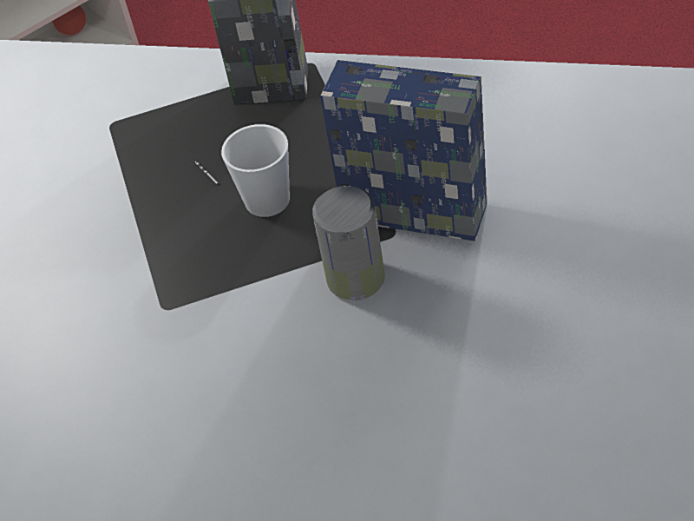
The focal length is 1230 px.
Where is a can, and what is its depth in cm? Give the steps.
Pixel: (349, 242)
Edges: (319, 248), (379, 238)
Size in pixels = √((379 − 319)² + (248 − 238)²) = 61 px
True size ≈ 6.5 cm
Depth = focal length × true size / size in pixels = 1230 × 6.5 / 61 = 131.1 cm
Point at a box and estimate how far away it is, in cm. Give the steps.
Pixel: (409, 145)
Edges: (328, 141), (484, 159)
Size in pixels = √((484 − 328)² + (159 − 141)²) = 157 px
True size ≈ 17.2 cm
Depth = focal length × true size / size in pixels = 1230 × 17.2 / 157 = 134.8 cm
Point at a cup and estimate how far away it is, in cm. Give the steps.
Pixel: (256, 154)
Edges: (244, 127), (283, 209)
Size in pixels = √((283 − 244)² + (209 − 127)²) = 91 px
True size ≈ 10.7 cm
Depth = focal length × true size / size in pixels = 1230 × 10.7 / 91 = 144.6 cm
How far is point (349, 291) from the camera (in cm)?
134.9
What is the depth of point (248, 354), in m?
1.33
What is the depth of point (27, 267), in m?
1.46
